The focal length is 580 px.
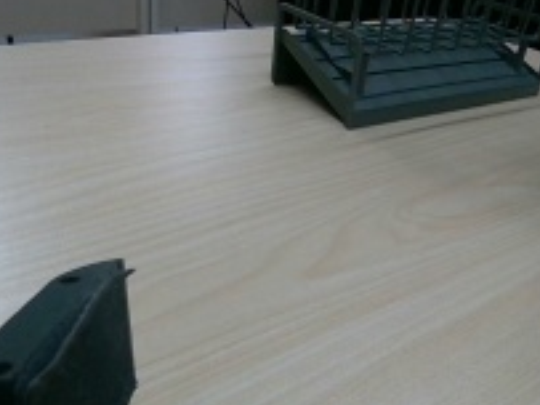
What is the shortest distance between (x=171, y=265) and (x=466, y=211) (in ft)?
0.619

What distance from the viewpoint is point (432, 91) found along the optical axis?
50.1 centimetres

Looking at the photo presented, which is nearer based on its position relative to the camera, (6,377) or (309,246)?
(6,377)

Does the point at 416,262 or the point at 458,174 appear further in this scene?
the point at 458,174

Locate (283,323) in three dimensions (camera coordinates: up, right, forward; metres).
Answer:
(-0.053, 0.006, 0.247)

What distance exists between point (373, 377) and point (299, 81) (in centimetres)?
36.2

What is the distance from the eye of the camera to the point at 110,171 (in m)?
0.352

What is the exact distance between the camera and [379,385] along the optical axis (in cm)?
22.0

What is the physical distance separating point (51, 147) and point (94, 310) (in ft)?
1.024

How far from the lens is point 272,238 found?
1.003ft

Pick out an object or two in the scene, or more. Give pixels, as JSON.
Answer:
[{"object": "rack", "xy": [421, 33]}]

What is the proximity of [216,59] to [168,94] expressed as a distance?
4.55 inches

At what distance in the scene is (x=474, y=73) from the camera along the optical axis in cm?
55.4

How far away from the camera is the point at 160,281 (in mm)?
265

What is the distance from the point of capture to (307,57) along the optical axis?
0.488 m

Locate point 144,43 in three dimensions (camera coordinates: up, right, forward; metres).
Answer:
(0.158, -0.124, 0.600)

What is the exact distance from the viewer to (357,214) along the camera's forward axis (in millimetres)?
336

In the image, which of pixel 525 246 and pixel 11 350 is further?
pixel 525 246
